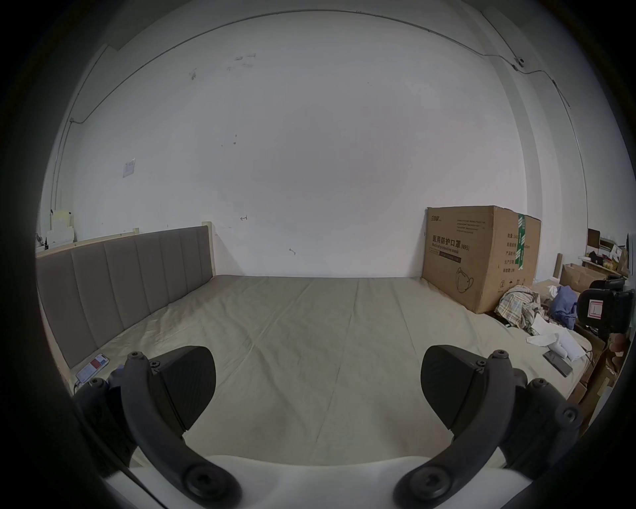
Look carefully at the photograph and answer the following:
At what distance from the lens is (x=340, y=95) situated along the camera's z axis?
3.237ft

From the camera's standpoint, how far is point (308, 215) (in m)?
1.17

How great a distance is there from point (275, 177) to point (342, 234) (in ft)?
1.89

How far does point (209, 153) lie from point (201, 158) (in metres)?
0.08

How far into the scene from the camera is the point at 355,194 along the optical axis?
1.14 m

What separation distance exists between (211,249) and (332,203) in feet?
2.92

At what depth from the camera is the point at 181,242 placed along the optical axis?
852mm

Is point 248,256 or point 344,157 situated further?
point 248,256

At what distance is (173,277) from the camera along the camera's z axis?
2.557 feet

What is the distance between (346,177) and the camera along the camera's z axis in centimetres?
111.8

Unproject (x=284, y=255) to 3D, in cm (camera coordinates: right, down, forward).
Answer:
(-22.7, 0.3, 122.8)

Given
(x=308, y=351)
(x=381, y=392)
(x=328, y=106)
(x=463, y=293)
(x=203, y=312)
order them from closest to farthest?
1. (x=381, y=392)
2. (x=308, y=351)
3. (x=203, y=312)
4. (x=463, y=293)
5. (x=328, y=106)

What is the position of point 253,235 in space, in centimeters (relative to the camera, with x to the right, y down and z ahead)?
(-43.7, -13.2, 120.6)

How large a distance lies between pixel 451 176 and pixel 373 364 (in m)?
1.35

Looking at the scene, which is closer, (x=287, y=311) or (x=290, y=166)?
(x=287, y=311)

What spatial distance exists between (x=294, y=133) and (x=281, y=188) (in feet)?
1.28

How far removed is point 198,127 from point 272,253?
117.8cm

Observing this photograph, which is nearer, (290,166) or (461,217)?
(461,217)

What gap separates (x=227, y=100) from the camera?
999 millimetres

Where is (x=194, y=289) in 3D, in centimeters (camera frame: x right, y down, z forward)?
(-74.6, 20.9, 96.6)

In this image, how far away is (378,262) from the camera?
1.22 meters

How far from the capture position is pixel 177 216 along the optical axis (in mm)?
1178

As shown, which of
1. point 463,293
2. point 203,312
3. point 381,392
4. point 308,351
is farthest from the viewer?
point 463,293
